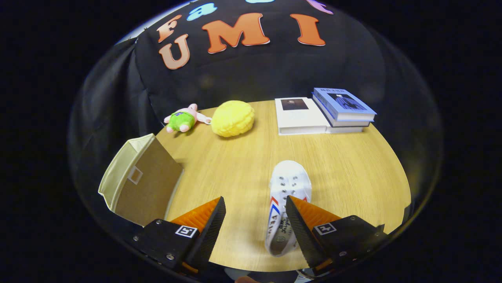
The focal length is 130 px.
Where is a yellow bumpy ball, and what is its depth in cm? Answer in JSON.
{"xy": [232, 121], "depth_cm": 40.3}
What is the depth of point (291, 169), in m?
0.265
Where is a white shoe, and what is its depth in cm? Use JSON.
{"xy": [290, 181], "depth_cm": 24.6}
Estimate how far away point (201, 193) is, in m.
0.304
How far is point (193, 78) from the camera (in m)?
0.678
